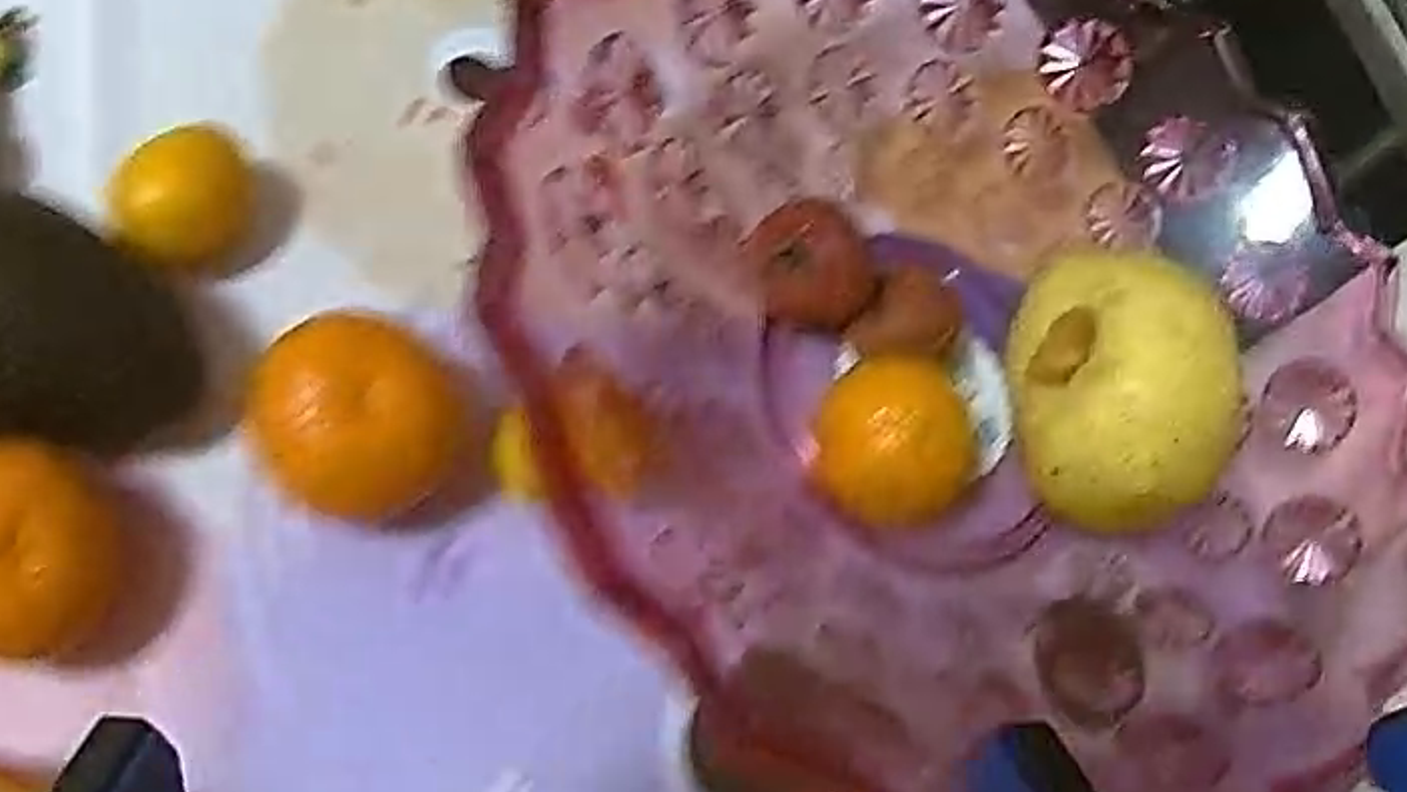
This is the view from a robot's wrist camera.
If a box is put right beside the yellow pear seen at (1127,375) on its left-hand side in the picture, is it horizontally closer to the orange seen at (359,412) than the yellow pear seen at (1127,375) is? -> yes
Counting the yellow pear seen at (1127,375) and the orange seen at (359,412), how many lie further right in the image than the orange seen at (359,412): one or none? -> one
